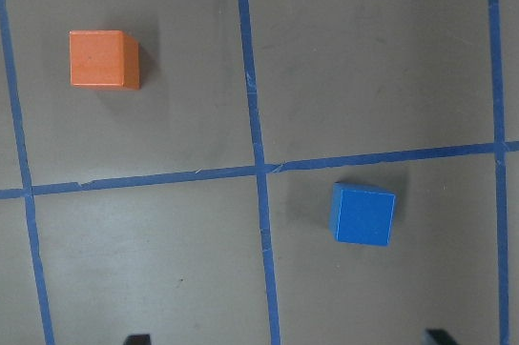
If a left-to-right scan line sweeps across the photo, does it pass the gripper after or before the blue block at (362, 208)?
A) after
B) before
B
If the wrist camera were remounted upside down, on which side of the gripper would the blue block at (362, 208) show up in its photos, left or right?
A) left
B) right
A
